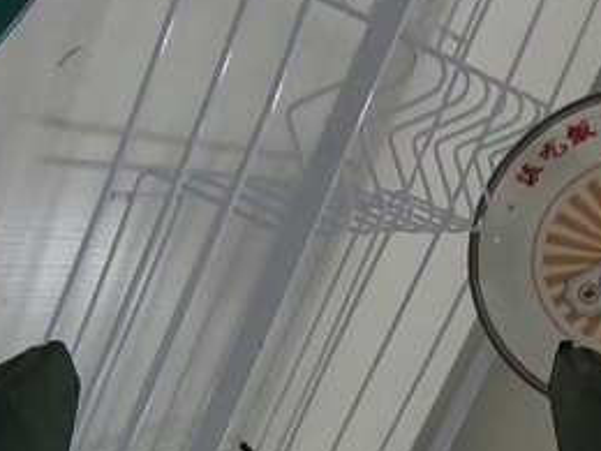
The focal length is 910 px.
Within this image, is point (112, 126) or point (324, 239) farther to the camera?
point (324, 239)

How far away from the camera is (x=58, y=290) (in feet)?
1.246

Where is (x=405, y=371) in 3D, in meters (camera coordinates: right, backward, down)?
(0.098, -0.834, 0.135)

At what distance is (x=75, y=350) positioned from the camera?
1.333ft

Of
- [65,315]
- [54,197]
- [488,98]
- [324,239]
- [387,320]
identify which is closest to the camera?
[54,197]

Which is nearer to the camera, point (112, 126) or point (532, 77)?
point (112, 126)

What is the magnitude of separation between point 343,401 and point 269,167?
0.319 m

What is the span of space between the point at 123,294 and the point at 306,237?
0.167m

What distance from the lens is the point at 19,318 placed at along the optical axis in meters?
0.367

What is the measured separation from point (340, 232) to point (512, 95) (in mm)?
230

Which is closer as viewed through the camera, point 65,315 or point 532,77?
point 65,315

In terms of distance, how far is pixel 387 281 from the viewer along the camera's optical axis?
2.243 feet

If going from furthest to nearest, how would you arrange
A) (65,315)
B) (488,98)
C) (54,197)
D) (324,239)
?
(488,98) > (324,239) > (65,315) > (54,197)

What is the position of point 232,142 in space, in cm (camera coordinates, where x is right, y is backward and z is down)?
(-3.2, -43.1, -3.9)

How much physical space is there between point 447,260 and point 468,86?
19.7 centimetres

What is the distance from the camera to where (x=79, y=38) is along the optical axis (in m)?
0.325

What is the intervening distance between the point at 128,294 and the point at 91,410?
0.064 metres

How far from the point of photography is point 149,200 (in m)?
0.402

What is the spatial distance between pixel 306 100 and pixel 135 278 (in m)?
0.127

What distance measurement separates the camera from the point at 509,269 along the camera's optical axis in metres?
0.508

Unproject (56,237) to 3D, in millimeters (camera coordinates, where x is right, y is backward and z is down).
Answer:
(-96, -363, 5)

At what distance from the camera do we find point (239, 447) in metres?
0.603

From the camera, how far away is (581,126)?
1.604 ft
